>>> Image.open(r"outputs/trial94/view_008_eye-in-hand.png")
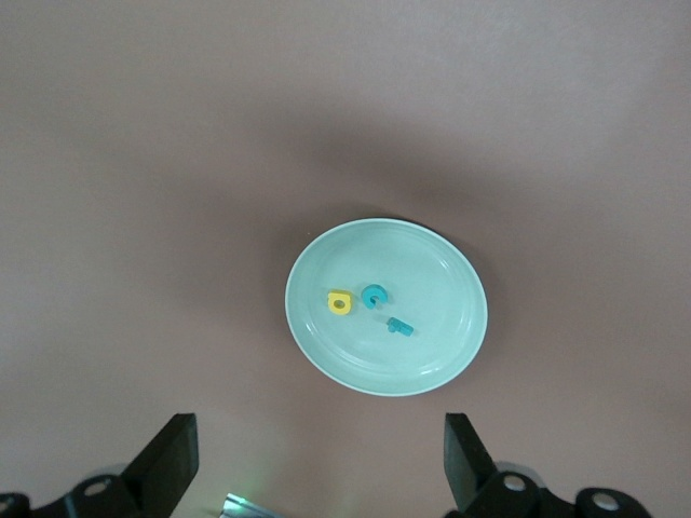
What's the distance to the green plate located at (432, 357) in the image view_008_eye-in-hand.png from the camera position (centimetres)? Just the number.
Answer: 43.5
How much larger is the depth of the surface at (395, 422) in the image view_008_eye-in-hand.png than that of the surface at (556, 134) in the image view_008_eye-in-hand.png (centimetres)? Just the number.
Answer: 15.1
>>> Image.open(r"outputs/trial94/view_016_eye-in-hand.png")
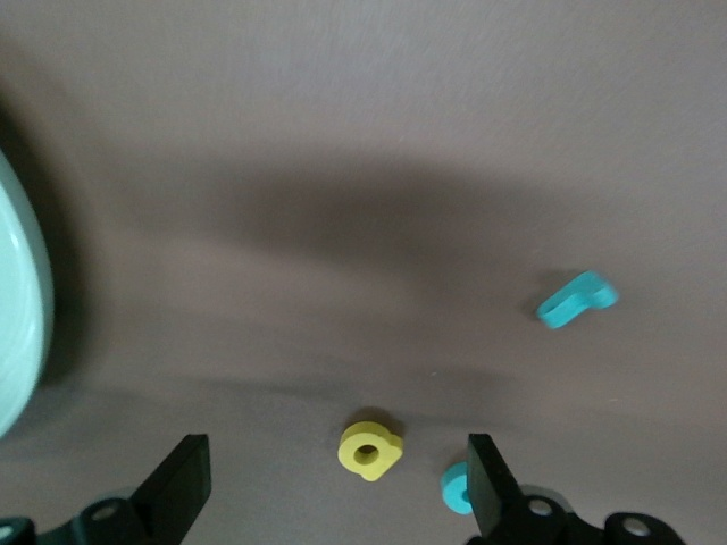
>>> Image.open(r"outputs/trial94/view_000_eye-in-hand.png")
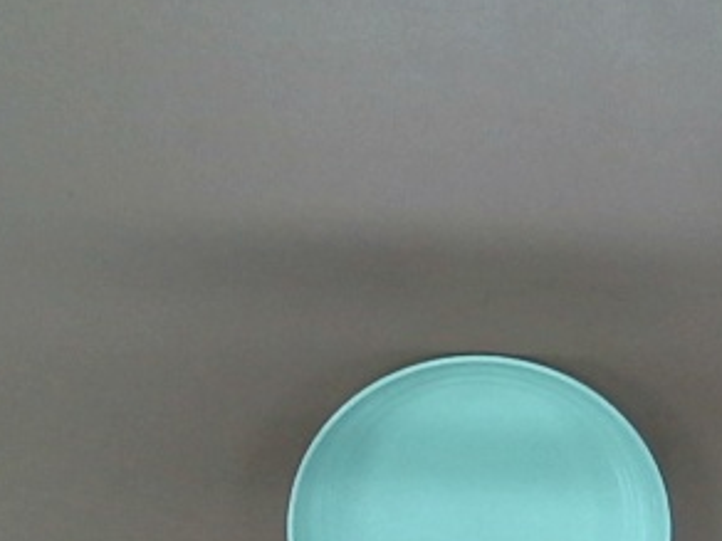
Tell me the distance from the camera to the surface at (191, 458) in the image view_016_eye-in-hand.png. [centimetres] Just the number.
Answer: 13.5
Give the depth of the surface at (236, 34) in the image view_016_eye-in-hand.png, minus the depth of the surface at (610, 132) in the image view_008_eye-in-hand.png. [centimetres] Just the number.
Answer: -18.9
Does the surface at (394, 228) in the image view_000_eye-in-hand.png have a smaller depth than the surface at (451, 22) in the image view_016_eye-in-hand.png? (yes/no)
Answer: No.
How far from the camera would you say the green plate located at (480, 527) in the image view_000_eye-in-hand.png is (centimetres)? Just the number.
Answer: 50.3
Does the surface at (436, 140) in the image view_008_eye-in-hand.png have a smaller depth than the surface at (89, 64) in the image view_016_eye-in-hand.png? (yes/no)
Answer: No.
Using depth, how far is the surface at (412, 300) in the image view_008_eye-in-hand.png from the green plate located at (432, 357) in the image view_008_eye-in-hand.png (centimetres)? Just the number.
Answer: 6.7
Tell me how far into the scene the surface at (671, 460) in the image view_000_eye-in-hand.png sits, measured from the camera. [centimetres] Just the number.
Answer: 48.7
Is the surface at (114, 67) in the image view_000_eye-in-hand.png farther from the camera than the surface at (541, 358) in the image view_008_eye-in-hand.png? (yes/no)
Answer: Yes.
